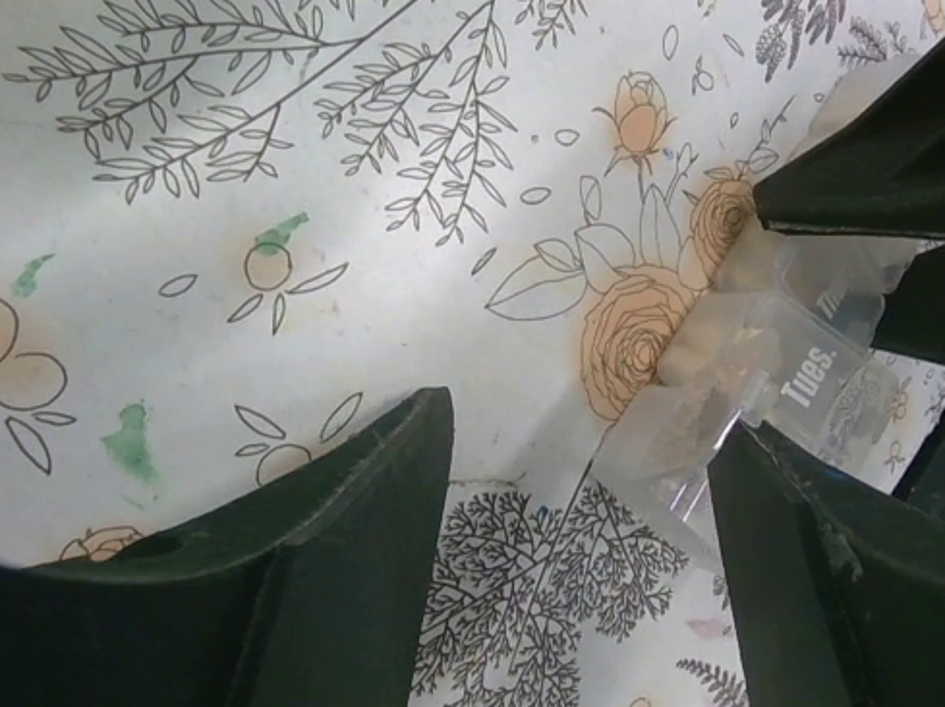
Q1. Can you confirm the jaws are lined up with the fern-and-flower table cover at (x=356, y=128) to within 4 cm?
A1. No

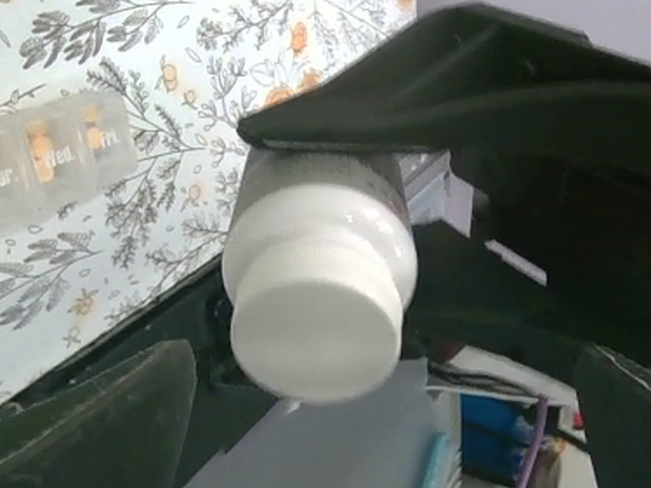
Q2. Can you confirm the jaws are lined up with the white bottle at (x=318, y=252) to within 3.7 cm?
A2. Yes

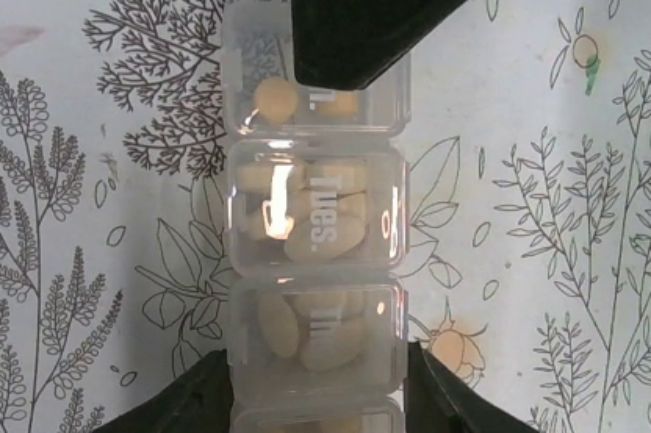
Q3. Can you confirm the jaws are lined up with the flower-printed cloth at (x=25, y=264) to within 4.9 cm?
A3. No

